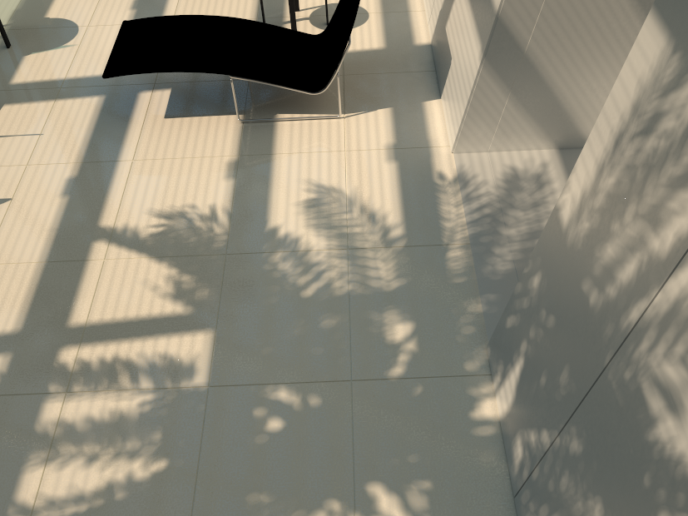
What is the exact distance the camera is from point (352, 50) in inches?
274

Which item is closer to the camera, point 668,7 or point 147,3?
point 668,7

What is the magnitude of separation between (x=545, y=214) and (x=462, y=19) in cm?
177

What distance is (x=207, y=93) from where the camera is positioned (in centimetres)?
652

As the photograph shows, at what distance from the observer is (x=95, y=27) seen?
753 centimetres

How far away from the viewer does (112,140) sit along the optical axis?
6.06 meters

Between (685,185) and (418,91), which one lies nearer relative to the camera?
(685,185)

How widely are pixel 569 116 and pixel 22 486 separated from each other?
14.4ft

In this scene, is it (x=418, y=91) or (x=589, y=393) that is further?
(x=418, y=91)

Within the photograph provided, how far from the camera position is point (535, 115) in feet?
18.0

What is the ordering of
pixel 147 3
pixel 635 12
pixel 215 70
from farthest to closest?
pixel 147 3 → pixel 215 70 → pixel 635 12

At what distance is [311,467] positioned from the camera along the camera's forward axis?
3.68 meters

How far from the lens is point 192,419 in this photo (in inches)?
156

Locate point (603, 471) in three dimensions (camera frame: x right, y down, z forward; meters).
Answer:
(1.00, 0.81, 2.67)

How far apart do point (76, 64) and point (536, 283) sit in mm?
5111

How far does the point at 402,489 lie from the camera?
11.6 ft

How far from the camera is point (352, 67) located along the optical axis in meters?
6.73

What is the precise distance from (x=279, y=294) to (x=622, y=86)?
7.86ft

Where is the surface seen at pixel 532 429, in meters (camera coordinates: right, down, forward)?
(0.91, 0.82, 3.40)

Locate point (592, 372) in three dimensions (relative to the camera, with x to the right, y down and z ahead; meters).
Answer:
(1.01, 0.46, 2.90)

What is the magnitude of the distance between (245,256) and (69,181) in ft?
5.49

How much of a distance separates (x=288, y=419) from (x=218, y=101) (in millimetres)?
3399

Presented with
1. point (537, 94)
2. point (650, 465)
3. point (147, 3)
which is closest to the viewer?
point (650, 465)
